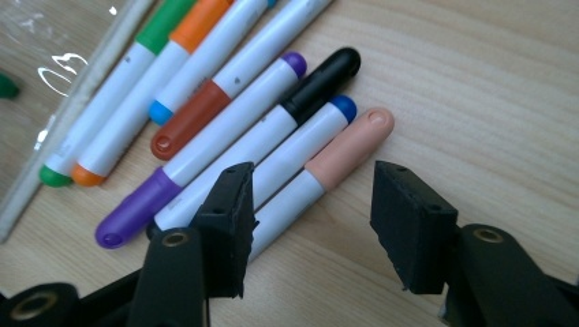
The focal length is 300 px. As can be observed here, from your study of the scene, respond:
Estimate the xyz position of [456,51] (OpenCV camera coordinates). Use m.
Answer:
(0.088, -0.059, 0.154)

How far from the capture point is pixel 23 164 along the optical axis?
0.556ft

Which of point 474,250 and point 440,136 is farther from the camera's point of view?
point 440,136

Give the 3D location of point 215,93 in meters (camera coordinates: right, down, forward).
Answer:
(-0.037, -0.035, 0.150)

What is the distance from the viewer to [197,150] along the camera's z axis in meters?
0.145

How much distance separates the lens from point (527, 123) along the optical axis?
0.469 ft

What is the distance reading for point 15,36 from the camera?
189 millimetres

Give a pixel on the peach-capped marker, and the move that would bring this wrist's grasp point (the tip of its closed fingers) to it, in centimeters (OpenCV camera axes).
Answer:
[342,160], offset (1.5, -0.8, 2.3)

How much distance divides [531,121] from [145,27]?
206 millimetres

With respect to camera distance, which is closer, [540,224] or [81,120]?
[540,224]

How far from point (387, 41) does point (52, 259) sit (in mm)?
214

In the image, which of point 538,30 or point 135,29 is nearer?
point 538,30

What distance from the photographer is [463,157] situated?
0.143 meters

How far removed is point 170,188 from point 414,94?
0.431 ft

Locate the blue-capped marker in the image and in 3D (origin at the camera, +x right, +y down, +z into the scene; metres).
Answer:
(310,136), at (0.010, -0.013, 0.141)

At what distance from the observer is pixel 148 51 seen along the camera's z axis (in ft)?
0.525

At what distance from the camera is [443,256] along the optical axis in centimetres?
7.2

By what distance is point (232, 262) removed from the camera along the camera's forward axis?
2.79 inches

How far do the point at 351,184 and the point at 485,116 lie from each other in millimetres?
74
